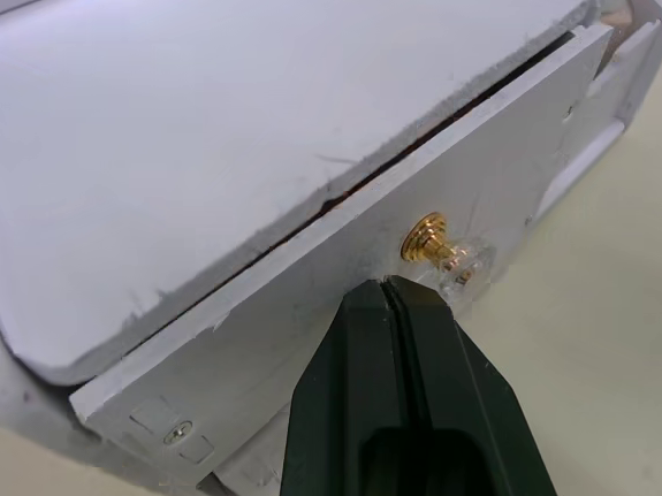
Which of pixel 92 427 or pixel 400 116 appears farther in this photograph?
pixel 400 116

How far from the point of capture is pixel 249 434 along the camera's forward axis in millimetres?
102

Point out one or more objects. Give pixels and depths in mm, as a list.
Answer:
- gold knob [426, 242]: 98 mm

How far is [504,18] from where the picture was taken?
0.105m

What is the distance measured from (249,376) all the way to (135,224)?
0.110 ft

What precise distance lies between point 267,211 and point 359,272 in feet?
0.078

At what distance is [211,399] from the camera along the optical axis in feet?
0.258

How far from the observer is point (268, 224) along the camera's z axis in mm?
73

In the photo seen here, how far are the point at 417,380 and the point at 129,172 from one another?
0.206ft

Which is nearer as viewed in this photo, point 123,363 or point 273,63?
point 123,363

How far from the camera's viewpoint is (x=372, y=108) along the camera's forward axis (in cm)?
9.0

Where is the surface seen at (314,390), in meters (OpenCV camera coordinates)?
(-0.002, 0.021, 0.067)

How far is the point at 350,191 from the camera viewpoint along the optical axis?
79mm

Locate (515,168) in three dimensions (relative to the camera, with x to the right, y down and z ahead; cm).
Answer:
(4.8, -2.1, 11.7)

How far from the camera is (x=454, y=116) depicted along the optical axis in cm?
9.1

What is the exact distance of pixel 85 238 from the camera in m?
0.076

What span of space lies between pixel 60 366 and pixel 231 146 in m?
0.047

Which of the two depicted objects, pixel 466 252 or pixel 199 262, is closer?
pixel 199 262
